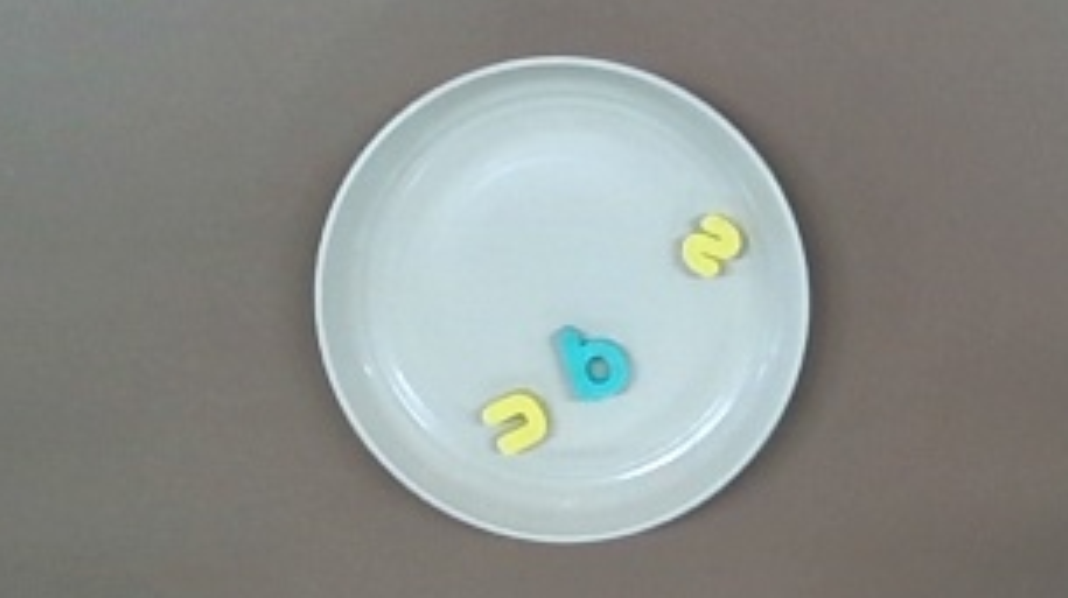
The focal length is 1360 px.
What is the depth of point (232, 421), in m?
0.58
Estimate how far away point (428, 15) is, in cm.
54.7
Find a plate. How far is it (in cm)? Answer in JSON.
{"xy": [558, 278], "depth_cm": 56.1}
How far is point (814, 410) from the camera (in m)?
0.57
